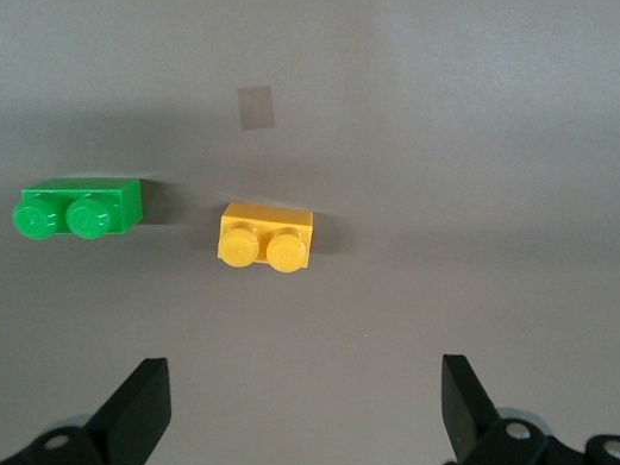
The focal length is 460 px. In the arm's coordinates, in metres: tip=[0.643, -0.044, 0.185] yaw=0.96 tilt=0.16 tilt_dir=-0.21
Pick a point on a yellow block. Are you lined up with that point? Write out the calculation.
Yellow block: at (257, 233)
Going straight down, the gripper lands at: (307, 228)
Offset right in the image ≈ -0.033 m
Offset up in the image ≈ 0.000 m
Image right, in the arm's axes = (cos(yaw), sin(yaw)) = (cos(0.96), sin(0.96)) = (0.574, 0.819)
Image up, in the arm's axes = (-sin(yaw), cos(yaw)) = (-0.819, 0.574)
Move = offset right · image right + offset up · image up = -0.033 · (0.574, 0.819) + 0.000 · (-0.819, 0.574) = (-0.019, -0.027) m
Goal = tip + move = (0.643, -0.044) + (-0.019, -0.027) = (0.624, -0.071) m
Distance to move = √((-0.019)² + (-0.027)²) = 0.033 m
Lined up (within 0.02 m)? 0.033 ≥ 0.02, so no
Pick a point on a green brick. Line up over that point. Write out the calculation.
Green brick: at (91, 208)
Going straight down, the gripper lands at: (307, 228)
Offset right in the image ≈ -0.133 m
Offset up in the image ≈ 0.026 m
Image right, in the arm's axes = (cos(yaw), sin(yaw)) = (cos(0.96), sin(0.96)) = (0.574, 0.819)
Image up, in the arm's axes = (-sin(yaw), cos(yaw)) = (-0.819, 0.574)
Move = offset right · image right + offset up · image up = -0.133 · (0.574, 0.819) + 0.026 · (-0.819, 0.574) = (-0.098, -0.094) m
Goal = tip + move = (0.643, -0.044) + (-0.098, -0.094) = (0.545, -0.138) m
Distance to move = √((-0.098)² + (-0.094)²) = 0.136 m
Lined up before the move (within 0.02 m)? 0.136 ≥ 0.02, so no
